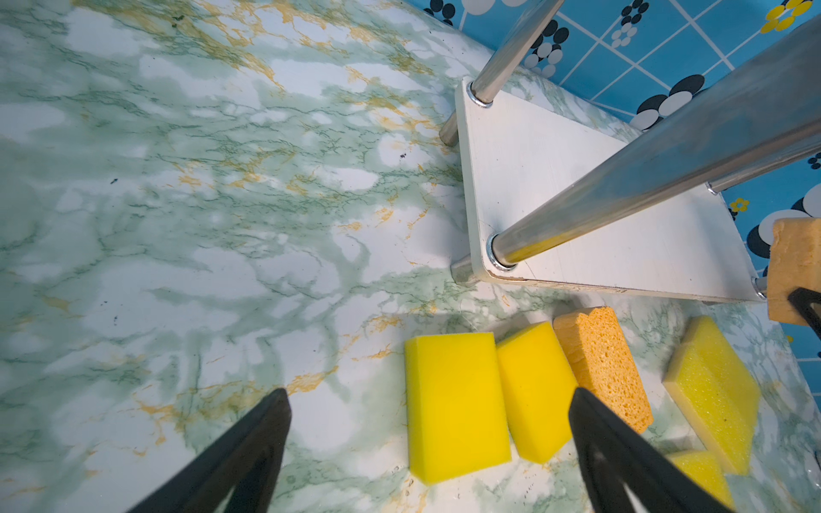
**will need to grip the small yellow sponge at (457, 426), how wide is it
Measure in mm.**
76 millimetres

